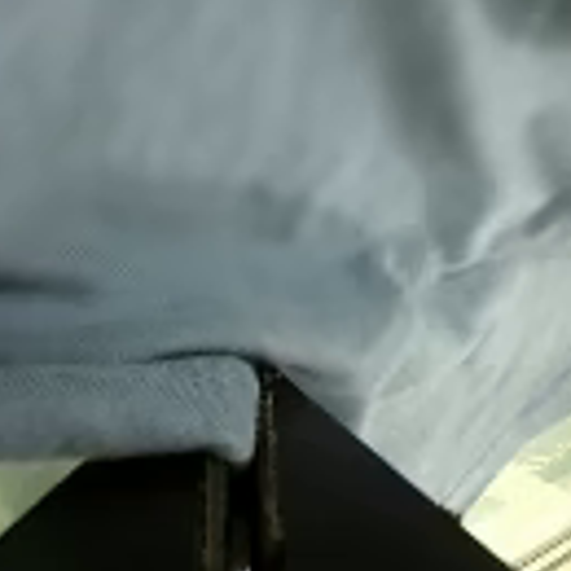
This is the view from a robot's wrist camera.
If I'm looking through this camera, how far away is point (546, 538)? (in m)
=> Around 0.459 m
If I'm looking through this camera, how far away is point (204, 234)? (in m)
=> Around 0.183 m
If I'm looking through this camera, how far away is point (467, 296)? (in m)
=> Around 0.259 m
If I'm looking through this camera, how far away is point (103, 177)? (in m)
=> Around 0.161 m
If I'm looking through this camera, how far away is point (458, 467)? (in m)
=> Around 0.327 m
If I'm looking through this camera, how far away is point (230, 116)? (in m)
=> Around 0.172 m
